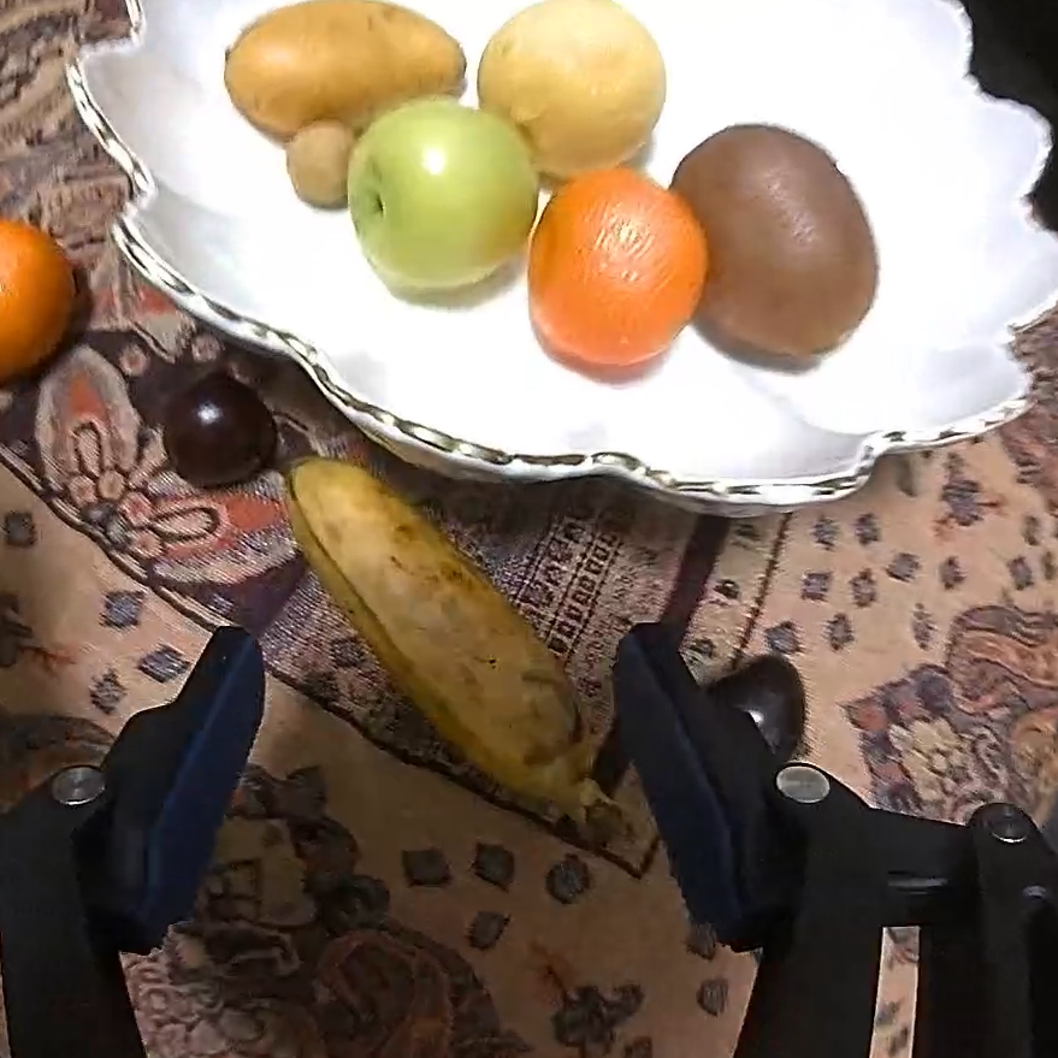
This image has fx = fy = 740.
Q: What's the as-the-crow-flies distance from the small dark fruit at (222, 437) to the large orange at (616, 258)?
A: Around 3.8 in
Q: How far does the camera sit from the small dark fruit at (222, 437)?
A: Around 6.5 in
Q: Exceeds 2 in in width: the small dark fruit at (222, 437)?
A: No
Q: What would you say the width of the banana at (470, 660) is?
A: Around 1.1 in
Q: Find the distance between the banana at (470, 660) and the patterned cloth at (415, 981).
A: Around 3.0 in
